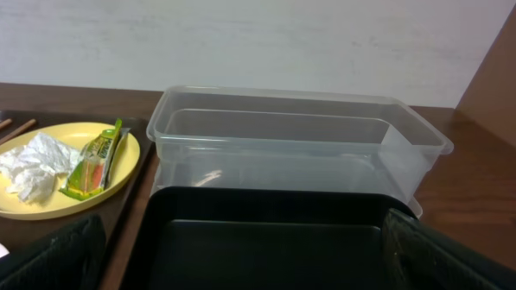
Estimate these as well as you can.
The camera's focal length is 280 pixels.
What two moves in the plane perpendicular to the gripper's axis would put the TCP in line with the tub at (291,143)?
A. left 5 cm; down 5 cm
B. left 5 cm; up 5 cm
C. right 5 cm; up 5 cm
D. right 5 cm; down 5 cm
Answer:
D
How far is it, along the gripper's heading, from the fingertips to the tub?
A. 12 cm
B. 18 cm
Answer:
B
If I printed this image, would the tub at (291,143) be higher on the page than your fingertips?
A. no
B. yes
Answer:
B
